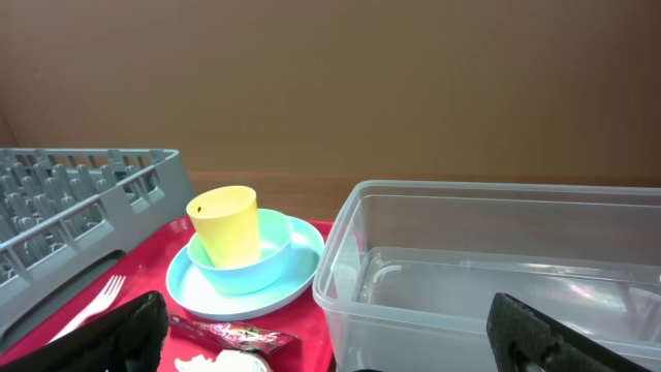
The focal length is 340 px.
Operator: How much farther from the viewer is the surface at x=119, y=126 than the surface at x=448, y=190 in centimetres? Roughly is fine. Just the number.
Robot: 41
Operator: How much farther from the viewer is the surface at x=58, y=129 than the surface at x=378, y=247 in centimetres? Roughly is fine. Just the number.
Robot: 41
Operator: How much farther from the viewer is the surface at x=128, y=62 than the surface at x=630, y=102 in centimetres? Roughly is fine. Just the number.
Robot: 18
Operator: Does the surface at x=18, y=248 lie beyond 60cm of the camera?
Robot: no
